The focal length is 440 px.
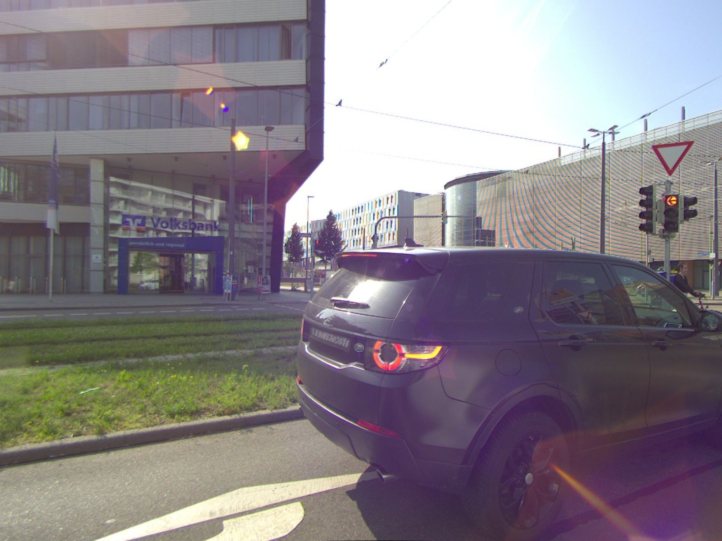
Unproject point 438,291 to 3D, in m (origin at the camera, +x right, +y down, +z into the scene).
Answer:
(0.41, 0.11, 2.34)

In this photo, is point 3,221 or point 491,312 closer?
point 491,312

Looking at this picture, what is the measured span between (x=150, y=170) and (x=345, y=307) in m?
33.9

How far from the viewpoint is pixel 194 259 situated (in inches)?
1464

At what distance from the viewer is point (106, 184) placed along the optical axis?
30745 millimetres

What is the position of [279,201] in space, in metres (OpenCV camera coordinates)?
(-5.88, -4.76, 32.48)

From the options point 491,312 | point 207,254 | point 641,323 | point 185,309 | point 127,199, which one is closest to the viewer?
point 491,312

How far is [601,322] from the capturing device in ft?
9.57

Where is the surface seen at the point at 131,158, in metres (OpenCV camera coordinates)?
(-14.57, -6.90, 29.13)

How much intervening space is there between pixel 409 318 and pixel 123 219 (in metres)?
33.3

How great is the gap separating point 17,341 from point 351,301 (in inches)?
343

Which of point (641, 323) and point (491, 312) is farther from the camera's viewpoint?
point (641, 323)

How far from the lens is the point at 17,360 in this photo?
6.82 meters

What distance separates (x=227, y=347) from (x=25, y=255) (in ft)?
103

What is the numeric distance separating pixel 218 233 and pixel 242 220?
3468mm

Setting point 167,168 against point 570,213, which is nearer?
point 167,168

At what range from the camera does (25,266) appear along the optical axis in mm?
31537

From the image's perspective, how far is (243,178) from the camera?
114ft

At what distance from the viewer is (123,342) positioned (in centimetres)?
839

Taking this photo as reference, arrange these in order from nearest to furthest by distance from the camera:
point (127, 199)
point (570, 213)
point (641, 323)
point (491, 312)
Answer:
1. point (491, 312)
2. point (641, 323)
3. point (127, 199)
4. point (570, 213)

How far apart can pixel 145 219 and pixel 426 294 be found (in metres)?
33.2

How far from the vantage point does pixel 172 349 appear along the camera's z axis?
7.94m

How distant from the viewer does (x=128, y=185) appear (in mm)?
31539
